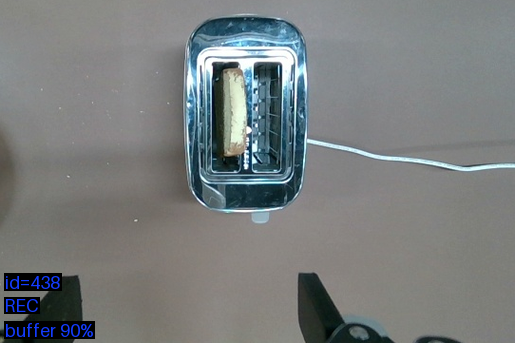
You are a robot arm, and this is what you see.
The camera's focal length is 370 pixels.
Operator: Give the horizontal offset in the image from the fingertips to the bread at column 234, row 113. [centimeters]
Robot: 3.6 centimetres right
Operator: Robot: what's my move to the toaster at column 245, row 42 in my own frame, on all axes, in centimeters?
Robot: 5.1 centimetres right; 15.2 centimetres up; 29.7 centimetres forward
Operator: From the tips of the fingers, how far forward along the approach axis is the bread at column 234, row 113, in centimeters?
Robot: 25.7 centimetres
